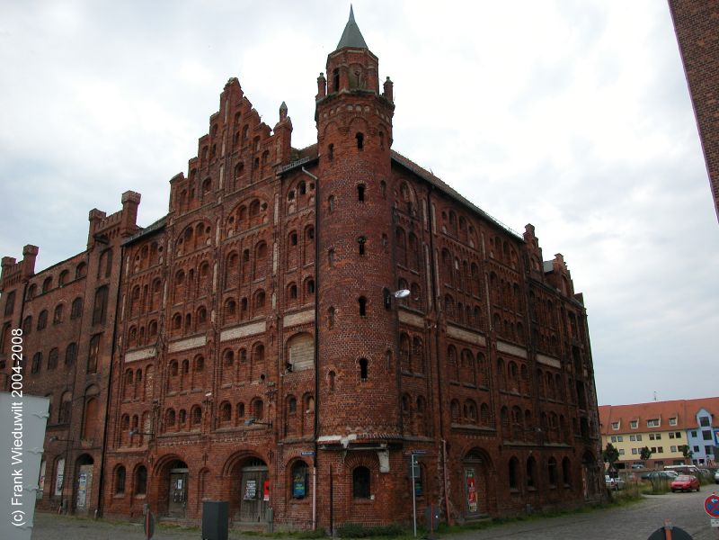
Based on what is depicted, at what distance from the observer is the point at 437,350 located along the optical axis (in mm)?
32562

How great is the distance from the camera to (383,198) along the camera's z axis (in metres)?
31.2

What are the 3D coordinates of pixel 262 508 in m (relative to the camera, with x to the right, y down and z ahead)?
(-4.66, 11.46, 30.16)

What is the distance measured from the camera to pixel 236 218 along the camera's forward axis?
36719 mm

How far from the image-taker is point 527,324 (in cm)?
4203

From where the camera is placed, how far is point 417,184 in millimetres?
35562

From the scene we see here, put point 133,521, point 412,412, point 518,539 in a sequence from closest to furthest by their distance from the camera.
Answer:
1. point 518,539
2. point 412,412
3. point 133,521

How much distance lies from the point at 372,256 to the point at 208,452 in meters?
13.6

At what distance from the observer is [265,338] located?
32.2m

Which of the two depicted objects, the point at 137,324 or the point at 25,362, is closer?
the point at 137,324

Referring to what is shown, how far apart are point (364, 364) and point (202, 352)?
11.6 m

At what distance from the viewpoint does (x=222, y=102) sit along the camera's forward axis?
4059 centimetres

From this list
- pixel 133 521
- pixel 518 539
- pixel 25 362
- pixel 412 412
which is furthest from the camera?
pixel 25 362

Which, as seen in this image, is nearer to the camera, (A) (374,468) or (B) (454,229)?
(A) (374,468)

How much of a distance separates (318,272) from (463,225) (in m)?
12.4

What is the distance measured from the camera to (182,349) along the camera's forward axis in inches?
1433

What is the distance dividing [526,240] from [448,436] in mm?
20467

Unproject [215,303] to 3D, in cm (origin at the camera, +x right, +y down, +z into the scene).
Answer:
(-818, 191, 3550)

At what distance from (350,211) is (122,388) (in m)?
20.3

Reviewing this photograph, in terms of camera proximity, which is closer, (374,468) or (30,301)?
(374,468)

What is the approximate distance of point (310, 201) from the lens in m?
32.8

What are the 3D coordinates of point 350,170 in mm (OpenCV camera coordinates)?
(-421, -4898, 30859)

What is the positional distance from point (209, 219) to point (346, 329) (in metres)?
14.3
